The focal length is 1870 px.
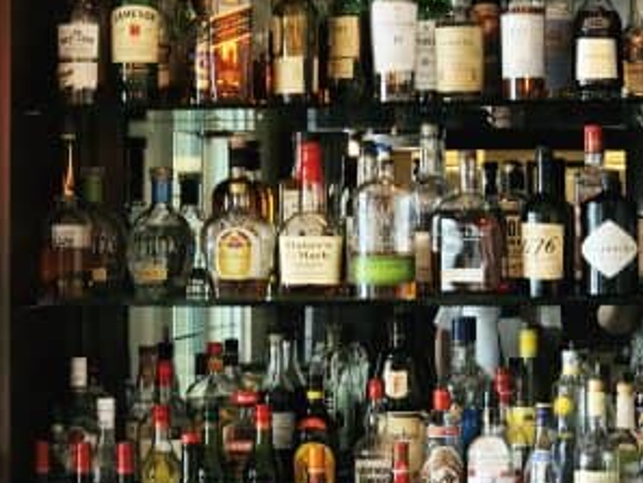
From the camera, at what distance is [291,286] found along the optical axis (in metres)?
3.46

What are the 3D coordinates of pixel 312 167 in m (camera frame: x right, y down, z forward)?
(-0.02, -0.14, 3.44)

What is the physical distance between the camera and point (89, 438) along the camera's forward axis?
11.6 ft

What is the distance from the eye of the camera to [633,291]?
3.42m

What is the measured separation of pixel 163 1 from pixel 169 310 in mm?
603

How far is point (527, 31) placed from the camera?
11.3ft

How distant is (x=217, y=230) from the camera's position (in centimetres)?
354

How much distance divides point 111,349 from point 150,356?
83mm

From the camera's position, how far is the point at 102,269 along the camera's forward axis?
11.8 feet

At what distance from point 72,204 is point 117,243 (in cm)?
14

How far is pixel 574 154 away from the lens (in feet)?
11.8

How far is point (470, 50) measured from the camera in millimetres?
3446

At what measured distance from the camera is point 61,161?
3626 mm

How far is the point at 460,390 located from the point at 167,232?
2.10ft

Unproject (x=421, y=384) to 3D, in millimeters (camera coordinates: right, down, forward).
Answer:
(192, 276, 3611)

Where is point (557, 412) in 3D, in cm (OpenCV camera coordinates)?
(43, 31, 343)

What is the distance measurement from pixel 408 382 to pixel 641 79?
0.72 metres

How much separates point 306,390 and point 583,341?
1.78ft
